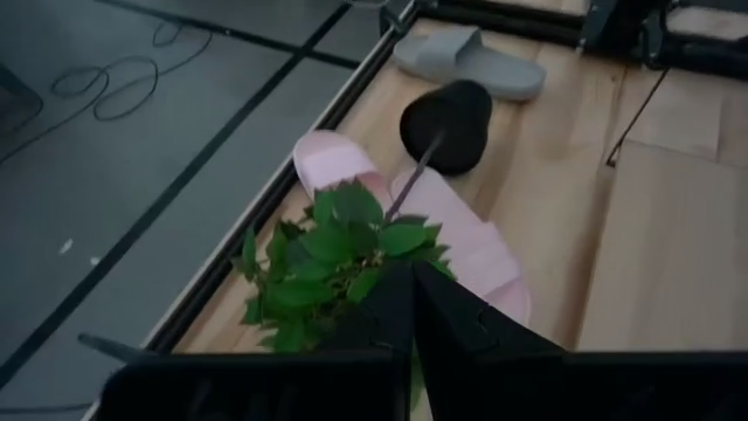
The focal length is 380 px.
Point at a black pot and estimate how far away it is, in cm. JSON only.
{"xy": [450, 111], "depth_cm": 47.9}
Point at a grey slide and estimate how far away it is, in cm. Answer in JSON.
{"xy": [445, 56], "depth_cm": 61.4}
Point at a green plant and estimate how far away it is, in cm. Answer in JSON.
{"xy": [331, 250], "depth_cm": 28.0}
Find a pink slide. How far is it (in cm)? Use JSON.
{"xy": [484, 264], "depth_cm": 41.6}
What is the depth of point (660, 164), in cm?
47.4
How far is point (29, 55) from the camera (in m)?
2.348
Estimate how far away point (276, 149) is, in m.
1.771
